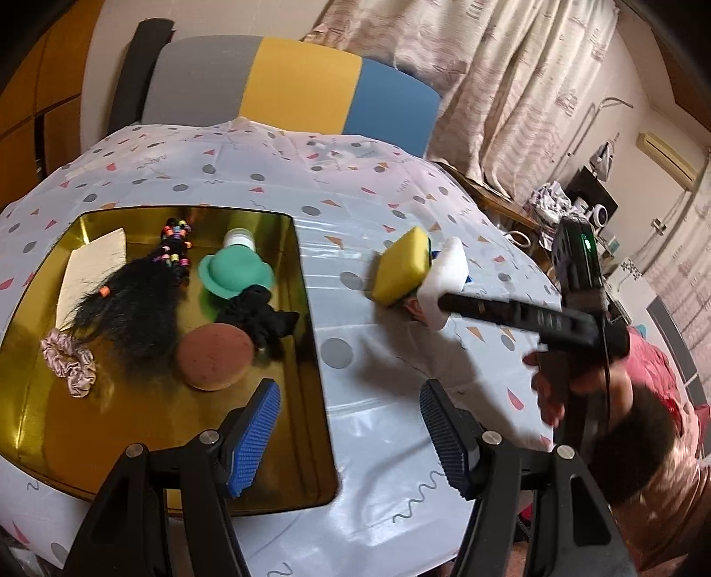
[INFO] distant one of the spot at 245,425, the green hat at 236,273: the green hat at 236,273
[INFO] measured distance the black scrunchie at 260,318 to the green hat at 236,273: 5.8 centimeters
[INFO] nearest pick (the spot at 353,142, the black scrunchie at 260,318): the black scrunchie at 260,318
